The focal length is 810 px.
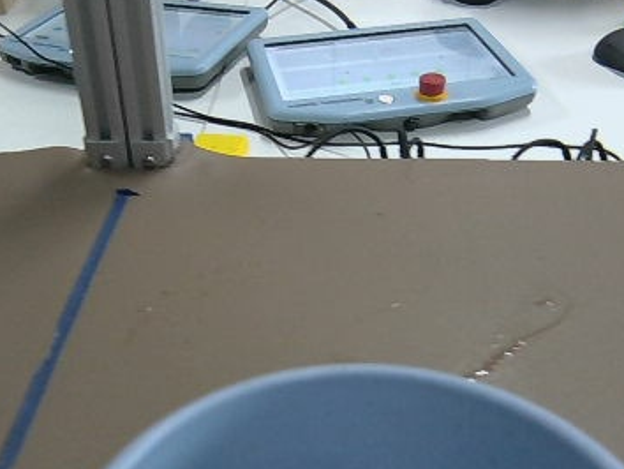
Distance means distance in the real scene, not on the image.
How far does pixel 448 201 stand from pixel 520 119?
1.185ft

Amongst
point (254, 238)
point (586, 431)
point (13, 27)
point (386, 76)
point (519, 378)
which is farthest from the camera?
point (13, 27)

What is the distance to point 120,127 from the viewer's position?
1.924 ft

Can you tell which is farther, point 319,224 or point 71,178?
point 71,178

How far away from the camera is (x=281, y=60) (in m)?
0.964

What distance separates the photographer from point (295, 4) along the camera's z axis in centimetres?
116.3

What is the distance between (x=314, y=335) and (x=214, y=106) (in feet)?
1.728

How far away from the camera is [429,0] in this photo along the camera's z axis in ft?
3.934

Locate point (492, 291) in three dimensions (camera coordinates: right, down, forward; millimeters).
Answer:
(108, 35, 493)

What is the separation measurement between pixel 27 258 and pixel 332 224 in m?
0.202

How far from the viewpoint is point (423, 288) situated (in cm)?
49.7

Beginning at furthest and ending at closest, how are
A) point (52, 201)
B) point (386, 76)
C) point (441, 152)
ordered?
1. point (386, 76)
2. point (441, 152)
3. point (52, 201)

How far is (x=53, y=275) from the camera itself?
50.8 cm

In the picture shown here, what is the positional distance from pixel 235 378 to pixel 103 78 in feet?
0.822

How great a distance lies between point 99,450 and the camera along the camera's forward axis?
1.282 feet

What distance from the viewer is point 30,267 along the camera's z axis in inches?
20.29

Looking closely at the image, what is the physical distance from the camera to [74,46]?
0.556 meters

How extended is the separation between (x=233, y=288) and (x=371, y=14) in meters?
0.754

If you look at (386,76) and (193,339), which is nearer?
(193,339)

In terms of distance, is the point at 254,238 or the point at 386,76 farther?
the point at 386,76

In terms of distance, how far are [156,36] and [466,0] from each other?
75.0 cm

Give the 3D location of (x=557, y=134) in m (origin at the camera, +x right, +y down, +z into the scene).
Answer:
(0.258, -0.104, 0.875)

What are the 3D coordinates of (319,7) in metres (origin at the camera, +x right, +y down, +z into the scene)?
(0.010, -0.312, 1.149)
